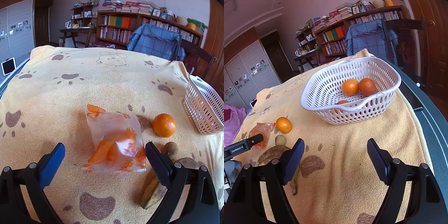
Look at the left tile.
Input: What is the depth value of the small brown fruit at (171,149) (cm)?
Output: Around 12.8 centimeters.
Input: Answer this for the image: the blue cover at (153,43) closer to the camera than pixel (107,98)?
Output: No
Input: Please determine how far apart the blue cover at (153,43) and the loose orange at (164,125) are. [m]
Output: It's about 1.139 meters.
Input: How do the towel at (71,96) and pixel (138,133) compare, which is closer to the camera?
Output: Pixel (138,133) is closer to the camera.
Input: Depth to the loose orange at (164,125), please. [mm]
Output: Estimated at 143 millimeters.
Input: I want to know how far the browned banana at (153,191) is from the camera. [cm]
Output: I'd say 9.0 centimeters.
